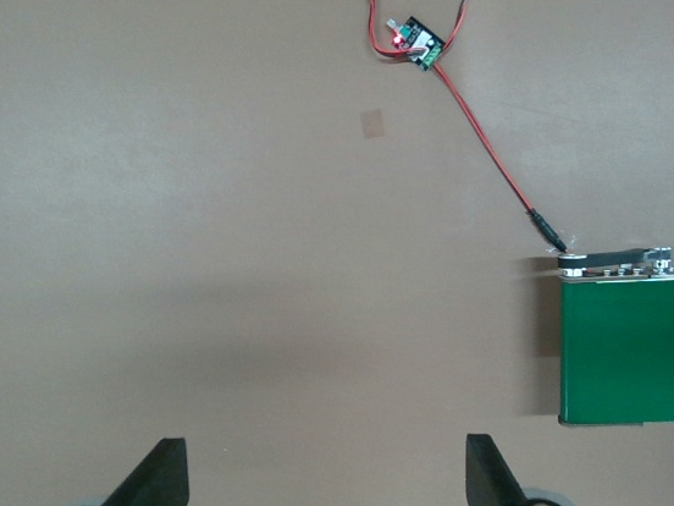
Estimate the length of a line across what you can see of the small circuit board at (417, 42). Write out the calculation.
Real span ≈ 6.6 cm
Opposite edges: (389, 19), (436, 58)
Span in pixels = sqrt((436 - 389)^2 + (58 - 19)^2) = 61 px
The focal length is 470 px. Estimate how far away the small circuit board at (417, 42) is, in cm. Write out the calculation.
Depth = focal length * real span / span in pixels = 470 * 6.6 / 61 = 50.9 cm
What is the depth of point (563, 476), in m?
0.57
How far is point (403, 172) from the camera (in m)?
0.53
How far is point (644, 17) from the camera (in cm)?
49.0
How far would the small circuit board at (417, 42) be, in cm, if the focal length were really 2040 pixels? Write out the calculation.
Depth = focal length * real span / span in pixels = 2040 * 6.6 / 61 = 220.7 cm
